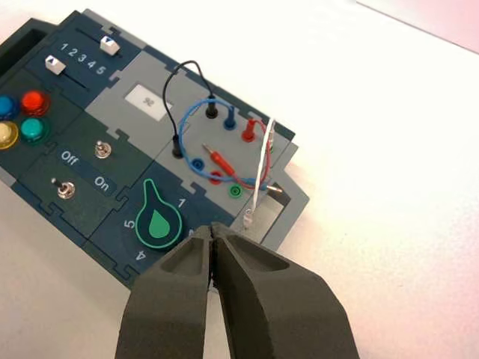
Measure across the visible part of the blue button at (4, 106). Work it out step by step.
Real size ~ 2.7 cm
Endpoints: (4, 96), (4, 120)
Apparent size = 120 - 96 = 24 px
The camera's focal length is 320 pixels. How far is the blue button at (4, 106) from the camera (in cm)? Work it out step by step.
Distance = focal length * real size / apparent size = 320 * 2.7 / 24 = 36.0 cm
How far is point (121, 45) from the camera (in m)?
0.38
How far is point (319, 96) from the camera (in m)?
0.44
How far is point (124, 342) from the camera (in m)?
0.07
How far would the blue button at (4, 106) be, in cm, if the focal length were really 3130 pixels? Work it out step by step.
Distance = focal length * real size / apparent size = 3130 * 2.7 / 24 = 352.1 cm
